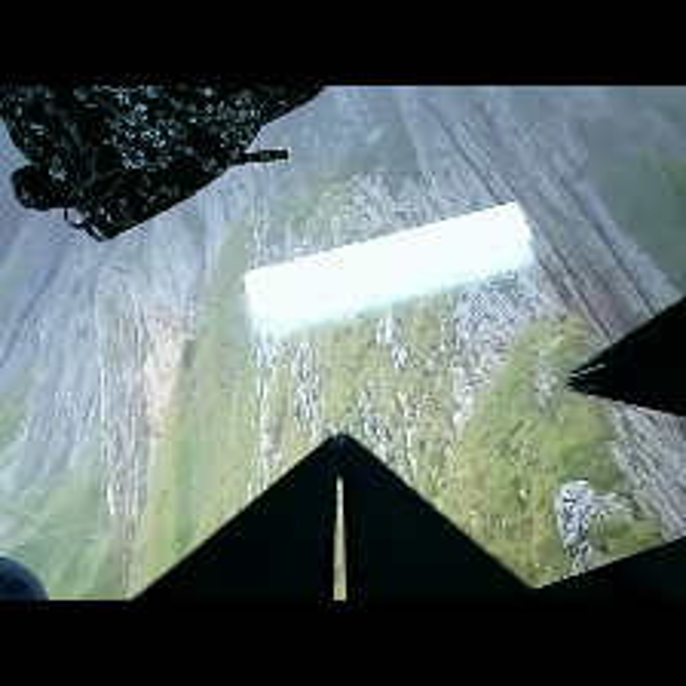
(1) Tell me how far into the scene the surface at 136,393 sits, measured from the camera. (Unit: centimeters)
Solution: 51.8
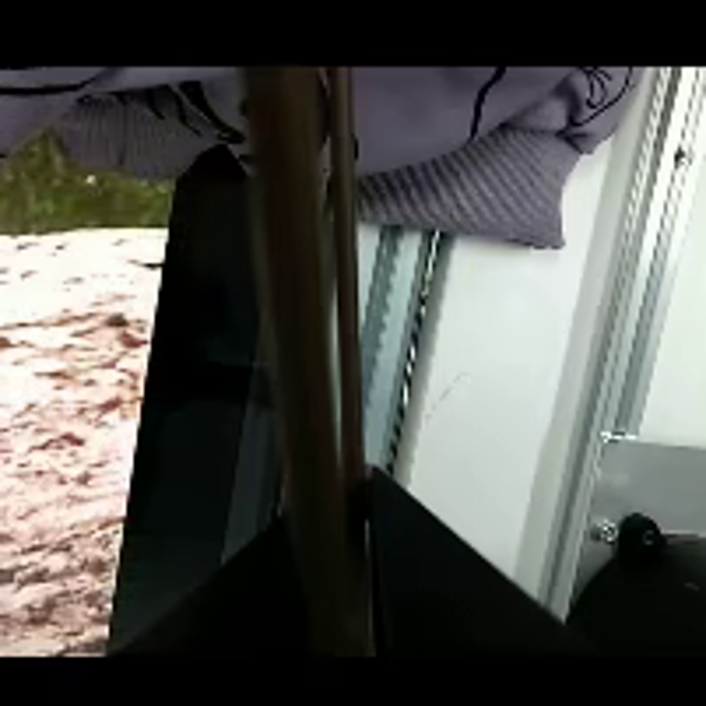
(2) Tell me how far into the scene the surface at 630,286 sits, measured from the camera. (Unit: centimeters)
Solution: 35.0
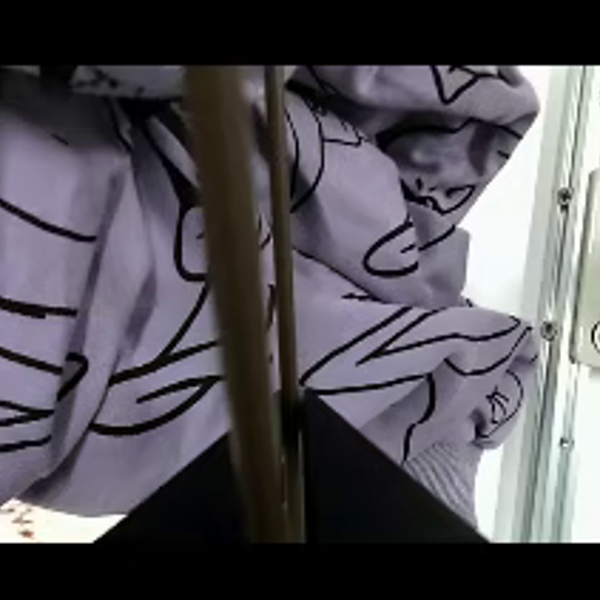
(3) Tell me how far into the scene the surface at 536,311 sits, measured from the camera. (Unit: centimeters)
Solution: 33.4
